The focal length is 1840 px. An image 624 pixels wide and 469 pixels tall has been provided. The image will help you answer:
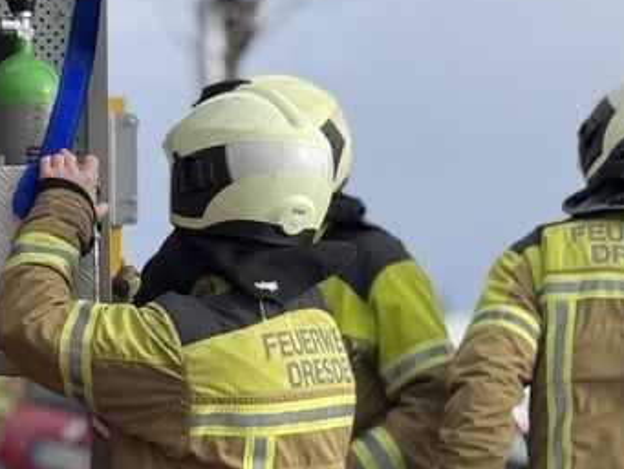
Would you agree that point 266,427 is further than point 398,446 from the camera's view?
No

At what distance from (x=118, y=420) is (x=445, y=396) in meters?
1.14

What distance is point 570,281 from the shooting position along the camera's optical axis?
4452 mm

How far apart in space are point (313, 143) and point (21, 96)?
2.51 ft

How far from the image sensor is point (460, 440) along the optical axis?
4.29 meters

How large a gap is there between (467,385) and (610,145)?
71 cm

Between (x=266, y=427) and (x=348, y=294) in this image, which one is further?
(x=348, y=294)

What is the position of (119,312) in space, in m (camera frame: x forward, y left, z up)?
(3.73, 0.39, -0.16)

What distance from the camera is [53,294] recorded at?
3811 mm

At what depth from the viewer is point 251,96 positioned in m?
3.96

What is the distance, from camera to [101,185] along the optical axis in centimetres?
435

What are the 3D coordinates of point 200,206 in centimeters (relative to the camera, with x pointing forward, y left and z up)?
(390, 24, 6)

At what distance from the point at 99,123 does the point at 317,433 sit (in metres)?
0.96

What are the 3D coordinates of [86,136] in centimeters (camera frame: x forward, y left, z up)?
(431, 53, 23)

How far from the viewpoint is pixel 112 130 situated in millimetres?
4355

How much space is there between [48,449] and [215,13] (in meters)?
3.78

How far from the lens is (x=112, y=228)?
4558 millimetres

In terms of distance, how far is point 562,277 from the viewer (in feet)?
14.6

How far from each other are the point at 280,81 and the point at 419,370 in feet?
2.68

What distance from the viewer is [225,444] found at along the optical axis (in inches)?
147
